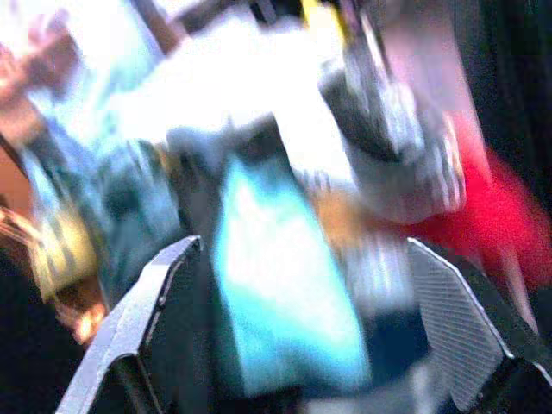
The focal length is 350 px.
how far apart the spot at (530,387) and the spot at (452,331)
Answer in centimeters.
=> about 2.1cm
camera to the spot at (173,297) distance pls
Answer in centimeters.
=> about 8.6cm
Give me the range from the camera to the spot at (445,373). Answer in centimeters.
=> about 9.0cm
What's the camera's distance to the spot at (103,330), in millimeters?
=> about 73mm
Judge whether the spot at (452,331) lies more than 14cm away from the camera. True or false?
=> false
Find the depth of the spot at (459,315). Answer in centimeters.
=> about 8.3cm
